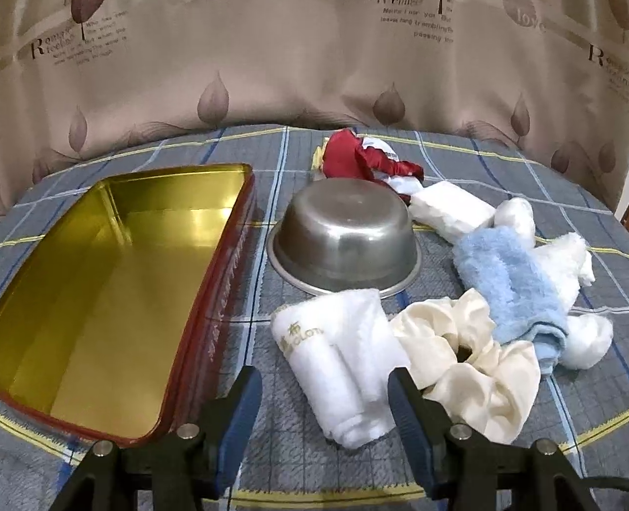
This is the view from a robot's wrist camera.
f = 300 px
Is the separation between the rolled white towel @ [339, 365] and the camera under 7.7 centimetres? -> no
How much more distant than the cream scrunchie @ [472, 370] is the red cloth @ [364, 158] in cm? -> 14.1 centimetres
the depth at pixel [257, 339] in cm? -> 17.5 centimetres
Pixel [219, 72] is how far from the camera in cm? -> 38.7 centimetres
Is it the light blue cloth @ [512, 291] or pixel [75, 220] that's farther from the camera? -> pixel [75, 220]
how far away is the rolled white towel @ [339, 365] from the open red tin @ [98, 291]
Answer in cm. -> 19.8 centimetres
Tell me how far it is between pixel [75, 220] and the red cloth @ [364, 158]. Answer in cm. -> 27.7 centimetres
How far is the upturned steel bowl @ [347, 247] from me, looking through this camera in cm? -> 20.0 centimetres
